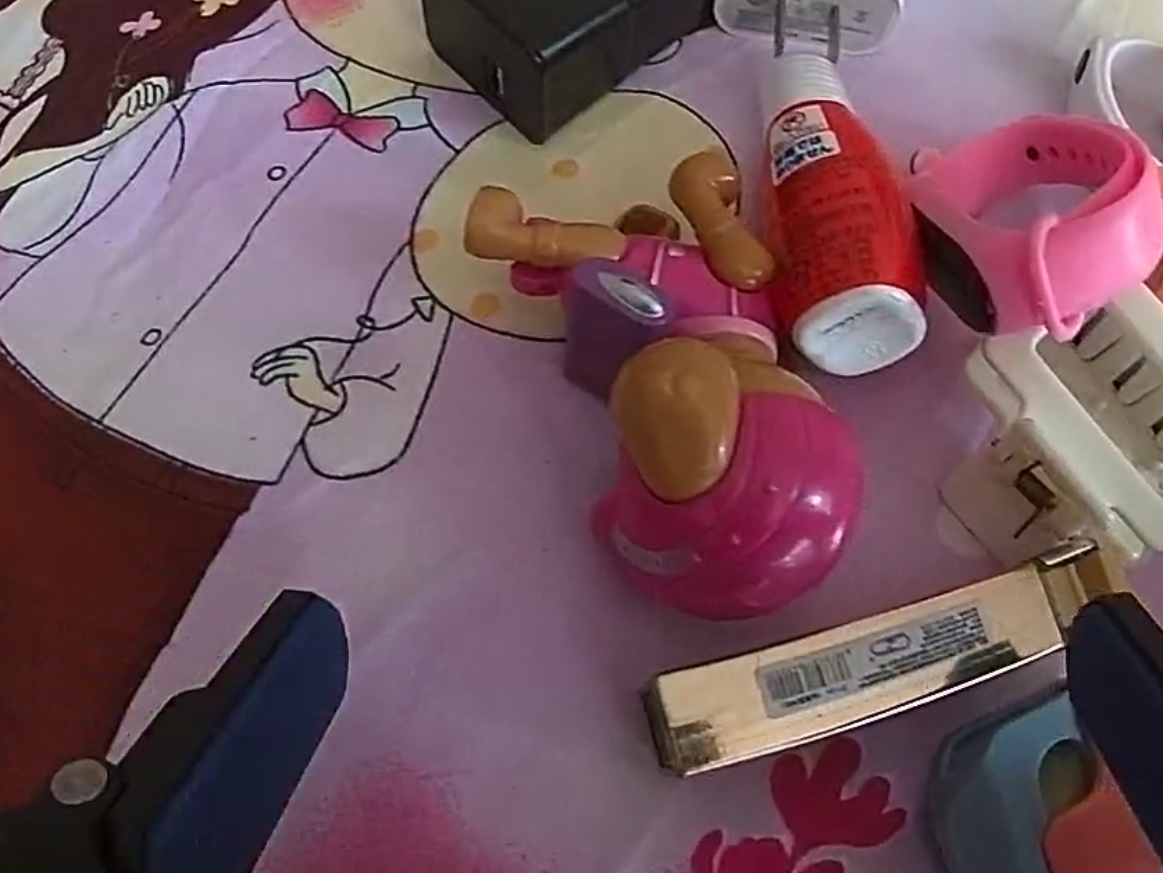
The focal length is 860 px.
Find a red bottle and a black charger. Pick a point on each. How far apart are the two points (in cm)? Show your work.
Red bottle: at (839, 221), depth ≈ 13.8 cm
Black charger: at (562, 6), depth ≈ 15.6 cm
Offset in the image plane ≈ 6.8 cm
Depth offset = 15.6 − 13.8 = 1.8 cm
Straight-line distance = √(offset in the image plane² + depth offset²) = √(6.8² + 1.8²) = 7.0 cm
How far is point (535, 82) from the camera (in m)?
0.156
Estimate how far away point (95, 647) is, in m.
0.113
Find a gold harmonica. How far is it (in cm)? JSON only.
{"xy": [860, 673], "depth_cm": 11.6}
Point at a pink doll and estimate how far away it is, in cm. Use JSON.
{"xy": [707, 458], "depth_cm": 11.0}
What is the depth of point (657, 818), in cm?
11.9
